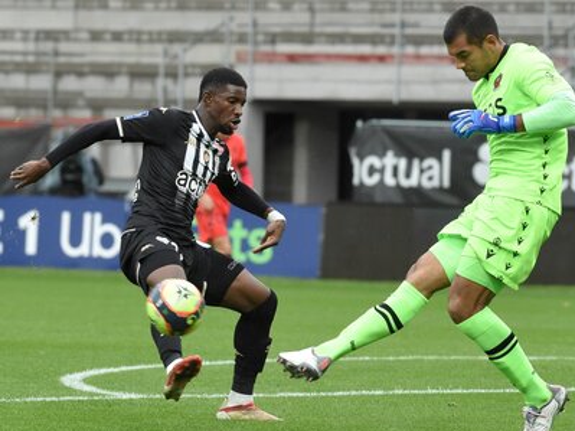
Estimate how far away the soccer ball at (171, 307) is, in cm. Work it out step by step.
Edge pixels: (145, 306), (203, 306)
Physical size ≈ 29.2 cm
Size in pixels = 203 - 145 = 58 px
Focal length ≈ 3430 px
Distance from the camera = focal length · physical size / size in pixels = 3430 · 29.2 / 58 = 1726.8 cm
